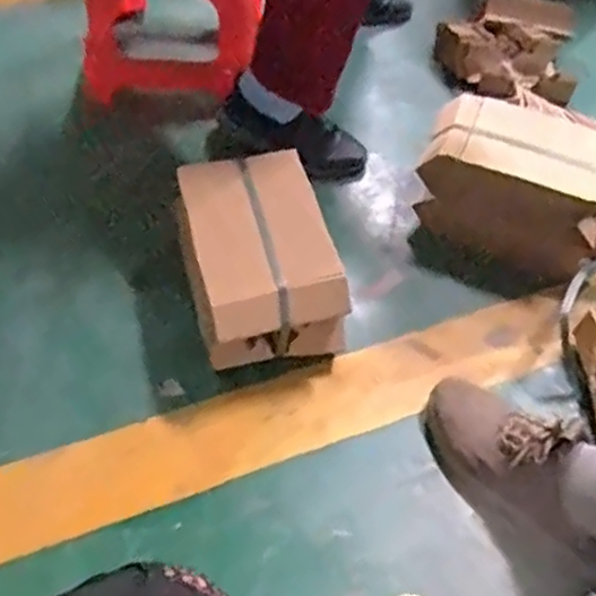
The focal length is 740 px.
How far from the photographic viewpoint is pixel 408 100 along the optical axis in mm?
1435

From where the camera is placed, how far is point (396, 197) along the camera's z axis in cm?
113.4

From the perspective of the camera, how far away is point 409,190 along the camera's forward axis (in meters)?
1.12

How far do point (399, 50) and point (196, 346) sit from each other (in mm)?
827

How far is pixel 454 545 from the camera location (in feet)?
2.56

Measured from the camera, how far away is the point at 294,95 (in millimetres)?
1081

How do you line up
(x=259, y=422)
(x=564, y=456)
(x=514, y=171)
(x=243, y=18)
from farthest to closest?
(x=243, y=18)
(x=514, y=171)
(x=259, y=422)
(x=564, y=456)

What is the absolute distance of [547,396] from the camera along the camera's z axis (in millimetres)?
934

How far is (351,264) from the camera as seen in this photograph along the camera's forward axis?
1.06 m

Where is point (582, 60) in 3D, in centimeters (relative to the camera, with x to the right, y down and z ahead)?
(53.1, -44.4, 138.1)

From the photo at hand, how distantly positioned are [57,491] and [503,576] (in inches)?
18.42

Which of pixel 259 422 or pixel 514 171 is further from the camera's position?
pixel 514 171

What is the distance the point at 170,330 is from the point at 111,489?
0.21 meters

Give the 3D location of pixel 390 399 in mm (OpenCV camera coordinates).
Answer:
(110, 121, 890)

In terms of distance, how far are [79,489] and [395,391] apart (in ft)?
1.24

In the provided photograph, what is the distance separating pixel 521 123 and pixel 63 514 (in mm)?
776

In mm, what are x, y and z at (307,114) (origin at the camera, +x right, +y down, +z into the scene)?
(14, -277, 1103)

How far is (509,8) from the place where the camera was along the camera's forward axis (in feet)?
4.64

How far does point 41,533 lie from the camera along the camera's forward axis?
30.09 inches

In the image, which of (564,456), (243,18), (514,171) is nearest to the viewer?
(564,456)

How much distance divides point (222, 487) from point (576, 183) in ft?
1.93

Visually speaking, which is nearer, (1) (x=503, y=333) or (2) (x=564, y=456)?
(2) (x=564, y=456)

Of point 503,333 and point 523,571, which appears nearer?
point 523,571
